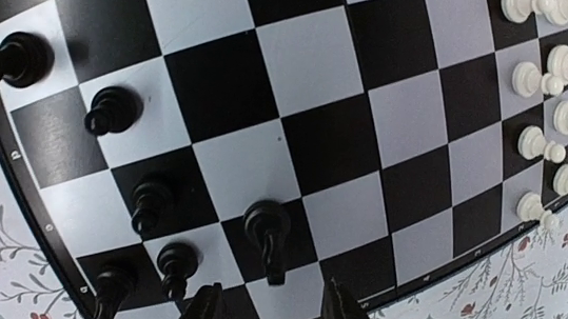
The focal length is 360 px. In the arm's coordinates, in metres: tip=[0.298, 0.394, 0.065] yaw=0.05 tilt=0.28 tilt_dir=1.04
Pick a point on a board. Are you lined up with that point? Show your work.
Board: pixel (322, 75)
Spot straight below the gripper: (256, 239)
Offset right in the image ~ 0.025 m
Offset up in the image ~ 0.059 m
Image right, in the arm's axes = (cos(yaw), sin(yaw)) = (cos(0.05), sin(0.05)) = (0.999, 0.050)
Image up, in the arm's axes = (-sin(yaw), cos(yaw)) = (-0.050, 0.999)
Move = offset right * image right + offset up * image up = 0.025 * (0.999, 0.050) + 0.059 * (-0.050, 0.999) = (0.022, 0.060) m
New position = tip + move = (0.298, 0.394) + (0.022, 0.060) = (0.320, 0.454) m
Length of the move = sqrt(0.022**2 + 0.060**2) = 0.064 m
Lined up (within 0.02 m)? 0.064 >= 0.02, so no
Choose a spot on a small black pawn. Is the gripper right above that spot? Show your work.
Small black pawn: pixel (177, 259)
Spot straight below the gripper: (256, 239)
Offset right in the image ~ -0.029 m
Offset up in the image ~ -0.006 m
Image right, in the arm's axes = (cos(yaw), sin(yaw)) = (cos(0.05), sin(0.05)) = (0.999, 0.050)
Image up, in the arm's axes = (-sin(yaw), cos(yaw)) = (-0.050, 0.999)
Move = offset right * image right + offset up * image up = -0.029 * (0.999, 0.050) + (-0.006) * (-0.050, 0.999) = (-0.029, -0.007) m
New position = tip + move = (0.298, 0.394) + (-0.029, -0.007) = (0.269, 0.387) m
Length of the move = sqrt((-0.029)**2 + (-0.007)**2) = 0.030 m
Lined up (within 0.02 m)? 0.030 >= 0.02, so no
